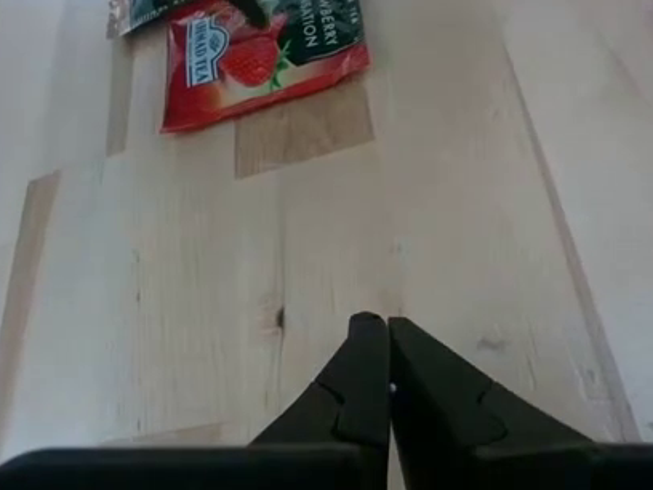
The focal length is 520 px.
Find the depth of pixel 36,405.
(A) 7 centimeters
(B) 10 centimeters
(C) 16 centimeters
(C) 16 centimeters
the depth at pixel 106,433?
(A) 21 centimeters
(B) 32 centimeters
(C) 14 centimeters
(C) 14 centimeters
Checking: how far is pixel 564,207 from my camera right now?
(A) 13 centimeters
(B) 7 centimeters
(C) 4 centimeters
(D) 23 centimeters
(A) 13 centimeters
Give the depth of pixel 365,229 relative to the camera.
(A) 7 centimeters
(B) 14 centimeters
(B) 14 centimeters
What's the z-distance of pixel 316,111 from the camera?
(A) 12 centimeters
(B) 9 centimeters
(C) 17 centimeters
(D) 6 centimeters
(C) 17 centimeters
How much distance separates the camera from pixel 437,308?
(A) 13 centimeters
(B) 20 centimeters
(A) 13 centimeters
What is the depth value of pixel 468,223?
(A) 28 centimeters
(B) 20 centimeters
(C) 14 centimeters
(C) 14 centimeters
